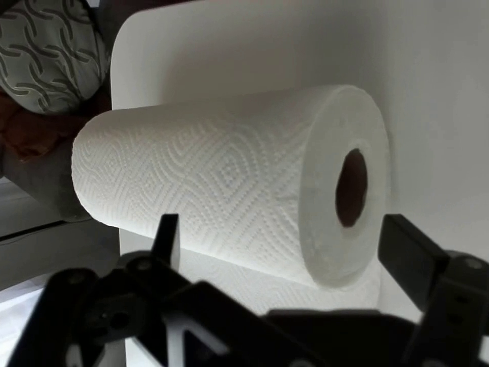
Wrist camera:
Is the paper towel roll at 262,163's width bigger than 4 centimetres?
Yes
